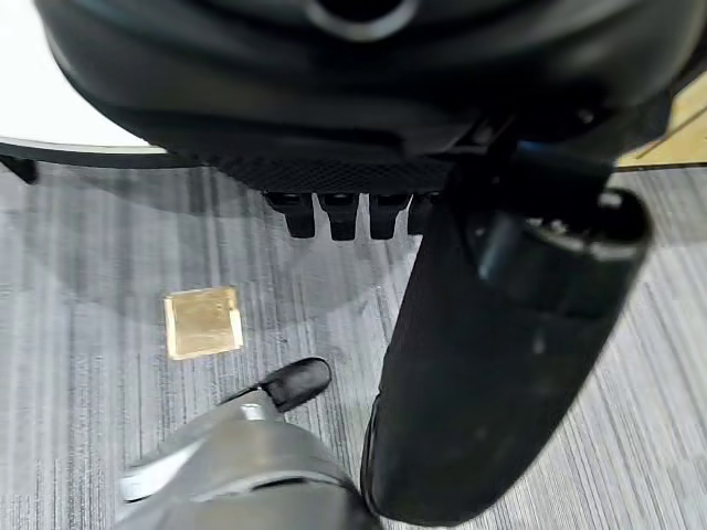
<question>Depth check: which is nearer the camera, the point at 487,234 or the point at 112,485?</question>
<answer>The point at 487,234</answer>
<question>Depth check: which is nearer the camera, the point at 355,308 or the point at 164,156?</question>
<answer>The point at 164,156</answer>
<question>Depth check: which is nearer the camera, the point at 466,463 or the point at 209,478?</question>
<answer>The point at 466,463</answer>
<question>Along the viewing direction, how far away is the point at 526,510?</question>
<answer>24.2 inches</answer>
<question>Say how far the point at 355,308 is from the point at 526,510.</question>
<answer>19.1 inches</answer>
